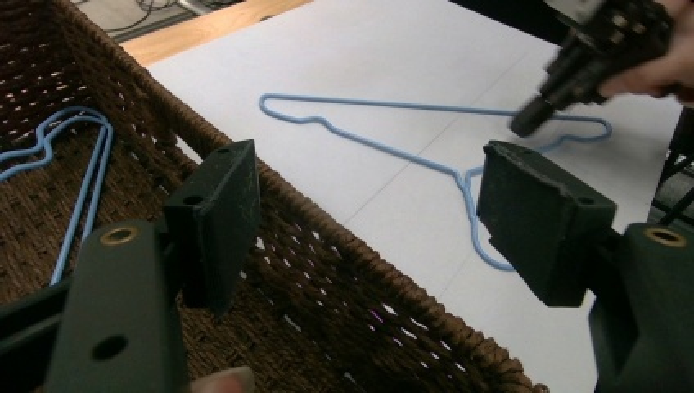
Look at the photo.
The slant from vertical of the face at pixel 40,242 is 89 deg.
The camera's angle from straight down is 39 deg.
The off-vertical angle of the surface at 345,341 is 0 deg.
